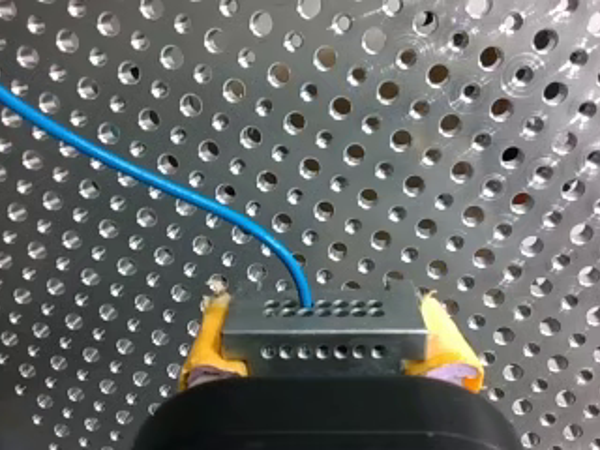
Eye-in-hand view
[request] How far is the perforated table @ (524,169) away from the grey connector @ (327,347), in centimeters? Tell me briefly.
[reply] Best guess: 15.2 centimetres.
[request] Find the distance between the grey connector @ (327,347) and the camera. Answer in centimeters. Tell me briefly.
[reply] About 11.4 centimetres.
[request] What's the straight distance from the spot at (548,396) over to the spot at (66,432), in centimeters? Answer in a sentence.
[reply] It's about 25.6 centimetres.
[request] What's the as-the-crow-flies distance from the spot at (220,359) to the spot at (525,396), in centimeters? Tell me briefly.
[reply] ~20.3 centimetres
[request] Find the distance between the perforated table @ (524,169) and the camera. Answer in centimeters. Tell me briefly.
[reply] Somewhere near 23.0 centimetres.
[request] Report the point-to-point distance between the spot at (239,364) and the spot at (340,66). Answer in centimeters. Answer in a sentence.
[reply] That's roughly 14.8 centimetres.
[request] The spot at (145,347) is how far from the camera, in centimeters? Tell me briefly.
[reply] About 28.7 centimetres from the camera.
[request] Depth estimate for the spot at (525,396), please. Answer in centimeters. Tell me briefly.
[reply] 26.5 centimetres or so.
